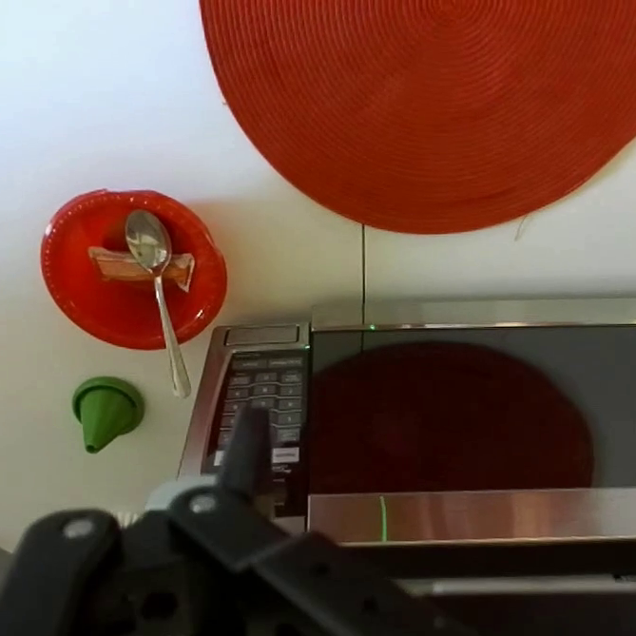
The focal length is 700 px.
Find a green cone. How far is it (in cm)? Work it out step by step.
Pixel: (106, 411)
Edge pixels: (77, 420), (143, 399)
Span in pixels = √((143 - 77)² + (420 - 399)²) = 69 px
Actual span ≈ 6.6 cm
Depth = focal length × actual span / span in pixels = 700 × 6.6 / 69 = 67.0 cm
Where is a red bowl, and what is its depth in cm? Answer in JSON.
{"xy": [132, 313], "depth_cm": 61.8}
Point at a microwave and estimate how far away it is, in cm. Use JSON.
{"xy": [479, 517], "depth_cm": 40.1}
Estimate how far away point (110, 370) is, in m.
0.690
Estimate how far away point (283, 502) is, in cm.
44.6
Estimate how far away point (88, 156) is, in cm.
57.2
